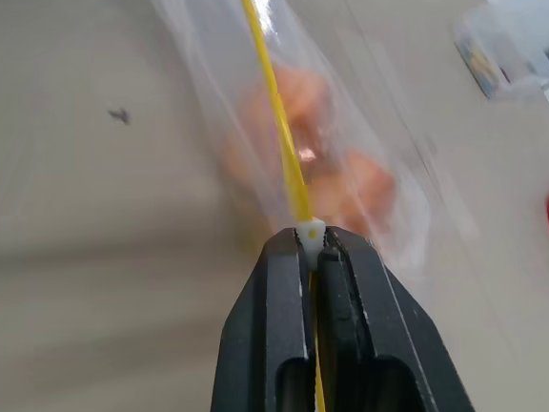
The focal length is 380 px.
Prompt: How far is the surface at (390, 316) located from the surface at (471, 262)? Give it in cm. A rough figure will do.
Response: 24

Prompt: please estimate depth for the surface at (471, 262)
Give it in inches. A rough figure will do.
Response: 10

